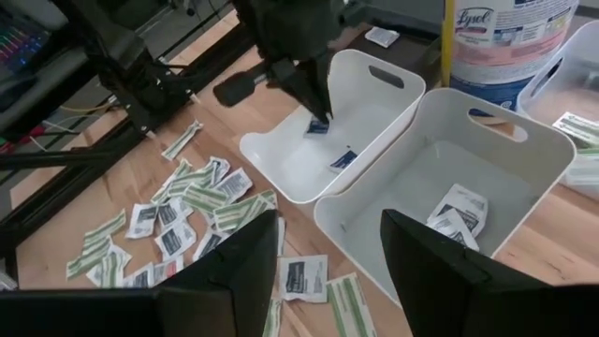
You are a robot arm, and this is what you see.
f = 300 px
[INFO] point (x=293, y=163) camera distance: 42.2 centimeters
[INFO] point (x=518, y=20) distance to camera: 24.5 centimeters
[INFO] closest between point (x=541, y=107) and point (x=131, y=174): Point (x=541, y=107)
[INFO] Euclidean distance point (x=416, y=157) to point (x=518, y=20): 16.5 centimeters
